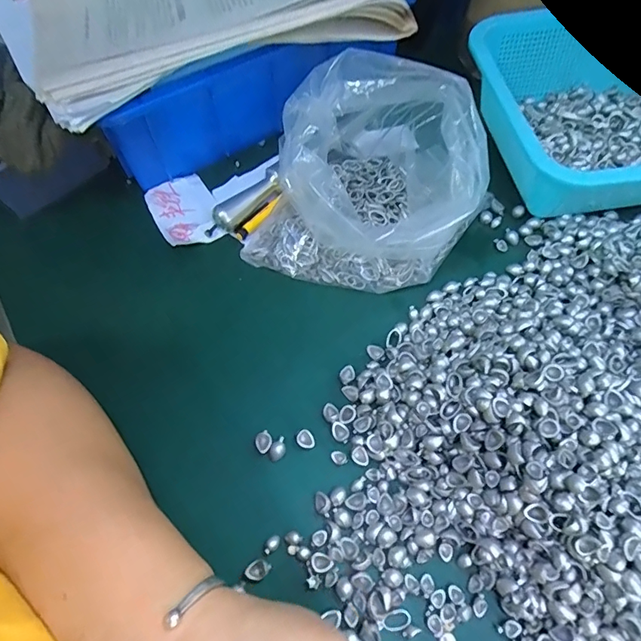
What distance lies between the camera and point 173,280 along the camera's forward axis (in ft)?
1.190

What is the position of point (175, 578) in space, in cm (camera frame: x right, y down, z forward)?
(-6.2, 11.1, 19.5)

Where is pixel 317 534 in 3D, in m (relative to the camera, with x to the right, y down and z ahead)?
(-0.002, 0.124, 0.263)

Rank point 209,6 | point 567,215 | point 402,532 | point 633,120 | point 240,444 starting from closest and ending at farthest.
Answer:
point 402,532 < point 240,444 < point 209,6 < point 567,215 < point 633,120

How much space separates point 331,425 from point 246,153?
0.260 metres

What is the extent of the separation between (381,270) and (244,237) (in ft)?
0.373

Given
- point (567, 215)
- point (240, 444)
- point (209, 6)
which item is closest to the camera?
point (240, 444)

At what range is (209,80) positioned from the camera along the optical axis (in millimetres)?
329

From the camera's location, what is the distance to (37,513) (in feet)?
0.683

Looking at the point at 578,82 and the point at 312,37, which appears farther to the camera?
the point at 578,82

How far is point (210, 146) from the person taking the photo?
39.2 cm

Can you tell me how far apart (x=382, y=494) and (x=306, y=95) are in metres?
0.269

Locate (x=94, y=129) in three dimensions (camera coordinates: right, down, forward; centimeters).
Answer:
(-16.3, -13.8, 32.8)

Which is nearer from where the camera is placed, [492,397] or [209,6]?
[492,397]

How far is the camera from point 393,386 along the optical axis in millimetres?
295

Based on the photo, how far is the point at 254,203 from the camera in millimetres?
369

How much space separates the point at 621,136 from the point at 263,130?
0.315 meters

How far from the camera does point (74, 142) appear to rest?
0.338m

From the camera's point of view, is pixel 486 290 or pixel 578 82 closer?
pixel 486 290

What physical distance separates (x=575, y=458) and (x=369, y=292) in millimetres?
169

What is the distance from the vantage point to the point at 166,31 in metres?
0.314

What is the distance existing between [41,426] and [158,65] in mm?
251

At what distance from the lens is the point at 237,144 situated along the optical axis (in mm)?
405
